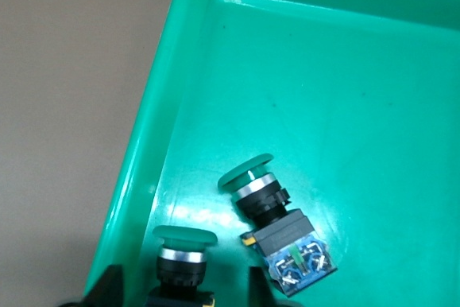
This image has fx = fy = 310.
(1) Where does the green button seen at column 178, row 291 sit laterally compared with the fingertips (cm)? Answer in a sentence.
Solution: Measured sideways from the fingers, the position of the green button seen at column 178, row 291 is 0.6 cm left.
(2) To point my fingers straight at the green button seen at column 178, row 291, up or down in my image? Answer in a sentence.
Solution: To aim directly at the green button seen at column 178, row 291, the end effector must shift, in its own camera frame, down.
(3) Question for the scene: gripper goes 2 cm ahead in its facing direction — is the green button seen at column 178, row 291 still beyond it? (Y/N)
Solution: N.
